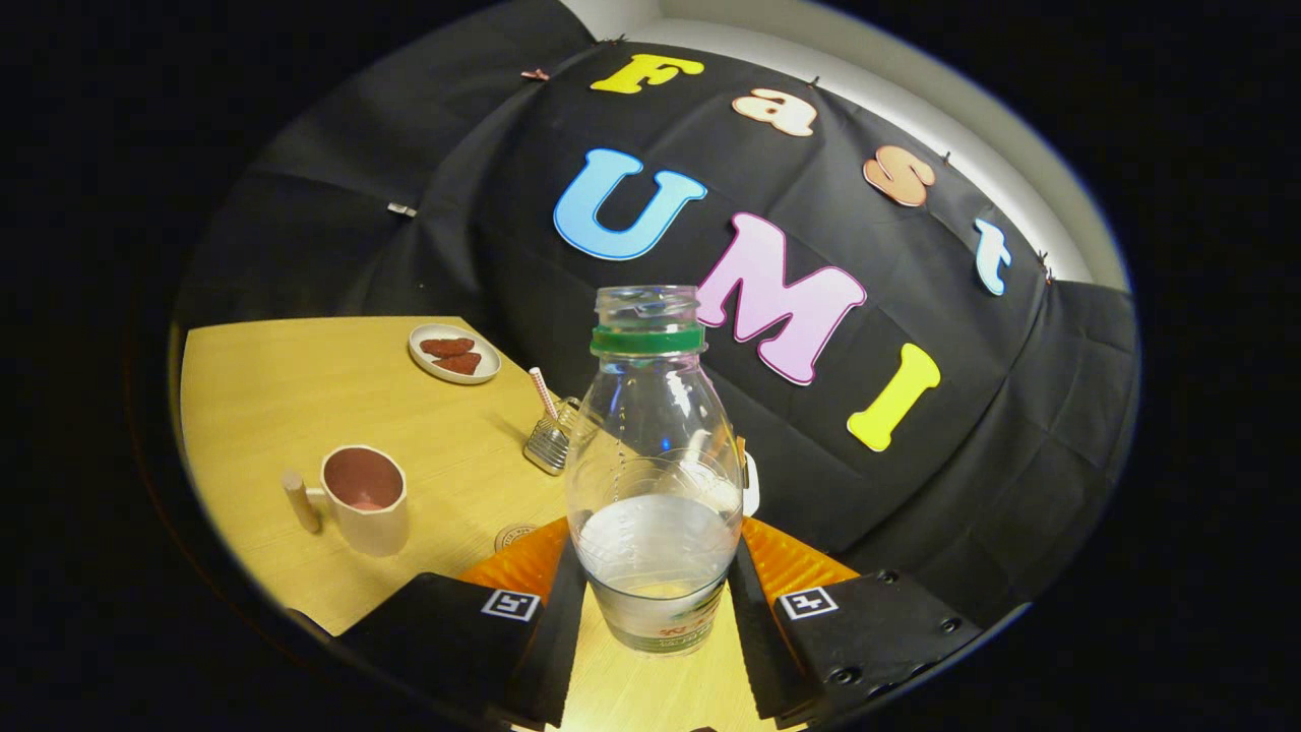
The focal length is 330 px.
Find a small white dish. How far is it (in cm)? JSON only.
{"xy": [427, 331], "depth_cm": 62.2}
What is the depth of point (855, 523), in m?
0.719
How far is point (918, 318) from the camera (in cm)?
62.7
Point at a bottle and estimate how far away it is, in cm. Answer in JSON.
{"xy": [653, 474], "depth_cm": 8.7}
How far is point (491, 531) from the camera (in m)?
0.299
